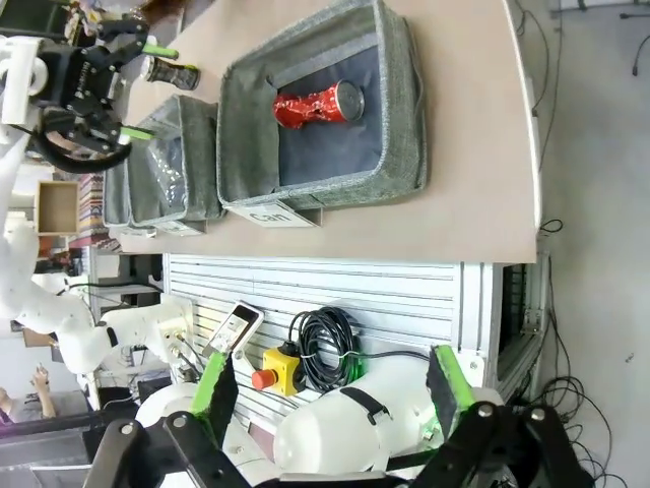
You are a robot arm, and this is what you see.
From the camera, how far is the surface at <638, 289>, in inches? About 31.2 inches
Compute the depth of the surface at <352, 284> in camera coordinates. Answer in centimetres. About 63.4 centimetres
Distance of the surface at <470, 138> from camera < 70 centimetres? Yes
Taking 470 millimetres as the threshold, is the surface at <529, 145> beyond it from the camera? No
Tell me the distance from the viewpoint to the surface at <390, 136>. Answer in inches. About 12.7 inches
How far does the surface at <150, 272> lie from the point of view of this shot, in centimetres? About 264.4 centimetres
